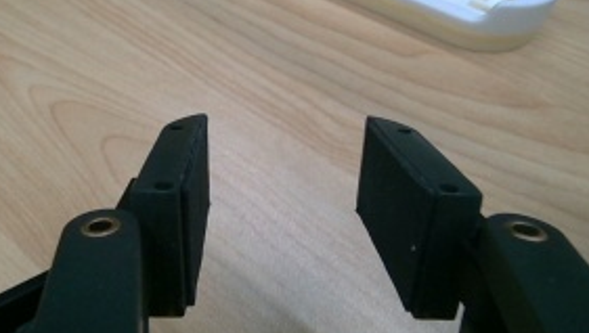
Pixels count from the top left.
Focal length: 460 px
What's the range from the camera to the spot at [342, 34]?
[A] 21.4 centimeters
[B] 12.6 centimeters
=> A
What's the range from the camera to the spot at [288, 321]?
[A] 13.3 centimeters
[B] 20.8 centimeters
[C] 32.4 centimeters
=> A
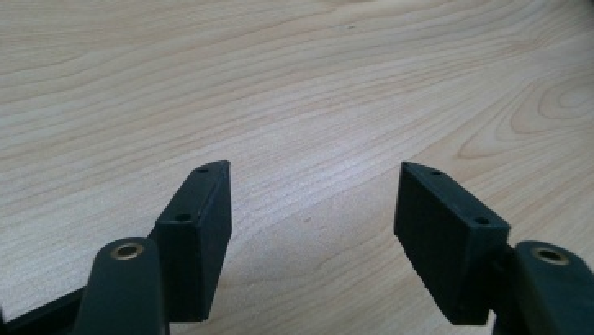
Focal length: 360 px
What's the range from the camera to the spot at [92, 54]?
[A] 16.8 centimeters
[B] 33.6 centimeters
[C] 8.4 centimeters
=> A
What's the range from the camera to the spot at [179, 309]?
[A] 1.7 centimeters
[B] 3.5 centimeters
[C] 7.3 centimeters
=> C
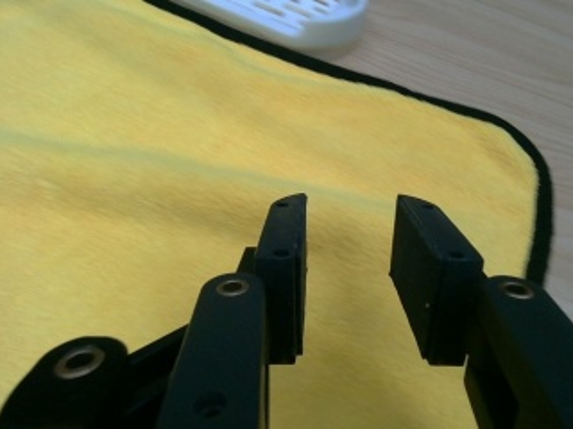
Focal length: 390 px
What's the range from the camera to the spot at [226, 229]?
[A] 16.2 centimeters
[B] 29.7 centimeters
=> A
What's the range from the camera to the spot at [389, 226]?
[A] 16.5 centimeters
[B] 32.4 centimeters
[C] 63.5 centimeters
[D] 8.4 centimeters
=> A
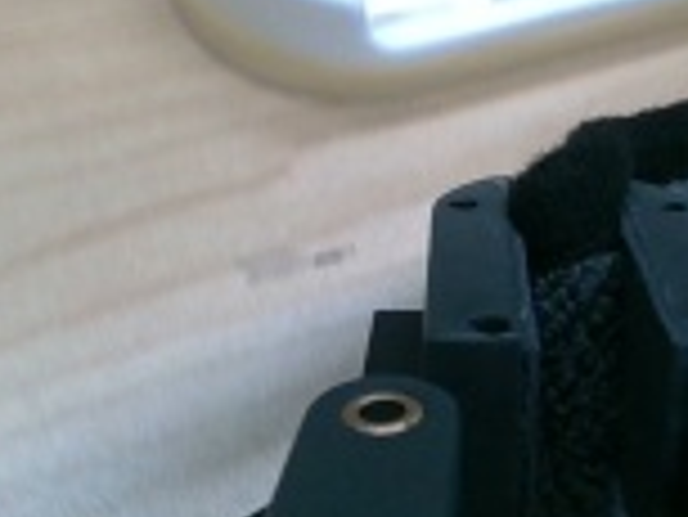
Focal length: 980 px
What's the range from the camera to the spot at [681, 164]?
[A] 18.1 centimeters
[B] 10.7 centimeters
=> B
What's the range from the camera to the spot at [105, 240]?
[A] 16.3 centimeters
[B] 9.7 centimeters
[C] 5.8 centimeters
[D] 3.4 centimeters
=> A
